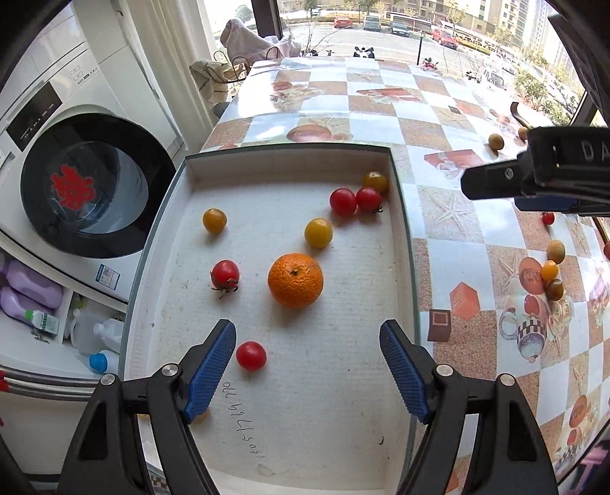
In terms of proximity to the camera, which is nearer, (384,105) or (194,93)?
(384,105)

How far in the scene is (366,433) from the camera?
4.98 inches

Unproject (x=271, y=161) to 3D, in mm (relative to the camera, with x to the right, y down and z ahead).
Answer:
(-36, -98, 215)

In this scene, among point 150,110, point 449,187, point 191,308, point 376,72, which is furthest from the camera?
point 150,110

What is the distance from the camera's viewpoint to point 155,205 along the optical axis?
0.507 meters

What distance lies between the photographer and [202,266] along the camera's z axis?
0.189m

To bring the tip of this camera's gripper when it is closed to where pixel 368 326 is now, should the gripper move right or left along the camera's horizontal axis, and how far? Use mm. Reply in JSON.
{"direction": "right", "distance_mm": 44}

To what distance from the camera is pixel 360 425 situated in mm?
130

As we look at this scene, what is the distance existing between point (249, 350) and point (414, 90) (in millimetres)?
445

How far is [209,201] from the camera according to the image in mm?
219

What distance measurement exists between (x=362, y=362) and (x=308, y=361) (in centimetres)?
3.7

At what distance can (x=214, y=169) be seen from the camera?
0.733ft

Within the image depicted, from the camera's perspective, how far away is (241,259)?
188 mm

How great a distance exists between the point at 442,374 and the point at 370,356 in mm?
87

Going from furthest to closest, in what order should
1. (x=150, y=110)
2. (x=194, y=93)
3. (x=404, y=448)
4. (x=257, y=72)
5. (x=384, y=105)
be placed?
1. (x=150, y=110)
2. (x=194, y=93)
3. (x=257, y=72)
4. (x=384, y=105)
5. (x=404, y=448)

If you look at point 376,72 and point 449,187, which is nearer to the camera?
point 449,187

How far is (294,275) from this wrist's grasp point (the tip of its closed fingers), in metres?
0.031

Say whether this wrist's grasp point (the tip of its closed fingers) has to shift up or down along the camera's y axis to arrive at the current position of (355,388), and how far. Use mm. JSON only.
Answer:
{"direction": "down", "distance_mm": 53}

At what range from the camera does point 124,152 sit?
34.5cm

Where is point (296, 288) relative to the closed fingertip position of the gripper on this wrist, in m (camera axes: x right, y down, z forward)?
(-0.006, -0.018, 0.013)

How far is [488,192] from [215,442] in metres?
0.239

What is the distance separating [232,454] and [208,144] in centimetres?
34.4

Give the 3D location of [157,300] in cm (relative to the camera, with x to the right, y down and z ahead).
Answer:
(-13.6, 3.6, 18.0)

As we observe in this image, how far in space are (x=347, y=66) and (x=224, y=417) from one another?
548 millimetres

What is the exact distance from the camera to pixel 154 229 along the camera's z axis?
177 mm

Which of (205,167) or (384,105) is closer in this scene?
(205,167)

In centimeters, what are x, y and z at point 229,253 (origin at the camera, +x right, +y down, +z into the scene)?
(-6.6, -0.6, 19.2)
